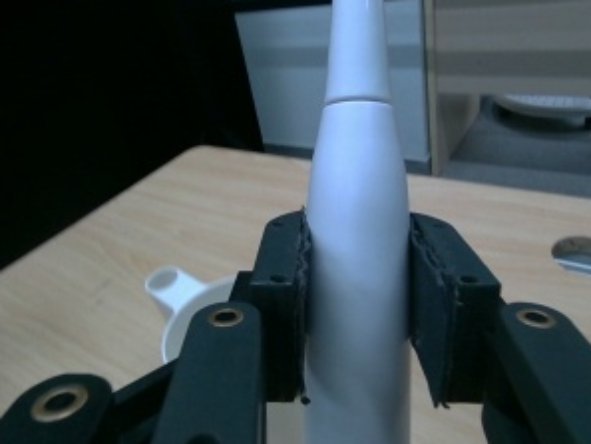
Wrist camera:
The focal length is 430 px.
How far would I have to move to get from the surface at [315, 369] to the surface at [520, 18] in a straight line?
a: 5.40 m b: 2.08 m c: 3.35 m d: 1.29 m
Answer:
d: 1.29 m
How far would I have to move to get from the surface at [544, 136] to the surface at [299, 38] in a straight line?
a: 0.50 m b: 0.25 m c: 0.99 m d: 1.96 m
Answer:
c: 0.99 m
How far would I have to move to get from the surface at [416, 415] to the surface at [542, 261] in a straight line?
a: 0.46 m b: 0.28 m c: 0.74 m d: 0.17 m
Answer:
d: 0.17 m
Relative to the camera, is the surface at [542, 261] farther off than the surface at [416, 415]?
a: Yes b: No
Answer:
a: Yes
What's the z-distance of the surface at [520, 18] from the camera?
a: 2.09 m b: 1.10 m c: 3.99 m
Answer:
b: 1.10 m
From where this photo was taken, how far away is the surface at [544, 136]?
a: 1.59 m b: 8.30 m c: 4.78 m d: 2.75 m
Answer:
a: 1.59 m
